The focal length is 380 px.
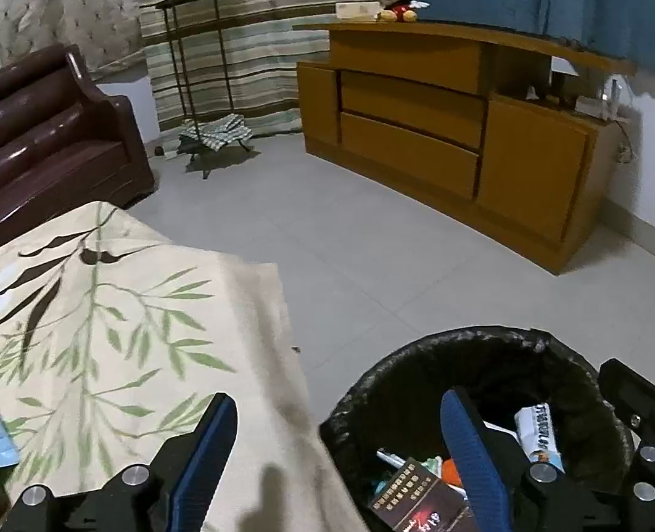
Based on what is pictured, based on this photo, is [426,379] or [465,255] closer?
[426,379]

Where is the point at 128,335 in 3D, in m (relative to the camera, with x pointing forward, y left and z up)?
(0.197, 0.117, -0.038)

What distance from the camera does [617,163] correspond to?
1.06 meters

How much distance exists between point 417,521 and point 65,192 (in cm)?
174.9

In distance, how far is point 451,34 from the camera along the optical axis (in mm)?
906

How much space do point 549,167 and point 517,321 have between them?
450mm

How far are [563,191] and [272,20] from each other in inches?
66.53

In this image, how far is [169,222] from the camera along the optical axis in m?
1.53

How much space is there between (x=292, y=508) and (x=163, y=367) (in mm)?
97

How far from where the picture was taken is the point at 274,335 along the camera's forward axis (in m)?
0.23

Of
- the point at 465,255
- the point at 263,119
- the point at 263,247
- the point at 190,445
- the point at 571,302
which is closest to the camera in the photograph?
the point at 190,445

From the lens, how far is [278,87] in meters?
1.98

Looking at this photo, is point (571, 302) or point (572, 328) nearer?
point (572, 328)

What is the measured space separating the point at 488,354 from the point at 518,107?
88.9cm

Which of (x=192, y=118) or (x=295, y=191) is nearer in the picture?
(x=295, y=191)

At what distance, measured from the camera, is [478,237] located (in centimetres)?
124.8

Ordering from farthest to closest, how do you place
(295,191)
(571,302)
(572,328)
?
(295,191)
(571,302)
(572,328)

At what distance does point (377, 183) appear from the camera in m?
1.60

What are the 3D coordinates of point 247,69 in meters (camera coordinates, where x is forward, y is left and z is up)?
(1.868, 0.442, 1.094)

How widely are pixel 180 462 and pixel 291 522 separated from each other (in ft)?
0.22

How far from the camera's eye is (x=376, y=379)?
30.0 cm

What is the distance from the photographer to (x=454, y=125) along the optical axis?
44.32 inches

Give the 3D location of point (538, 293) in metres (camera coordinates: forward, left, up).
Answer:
(1.017, -0.637, -0.070)
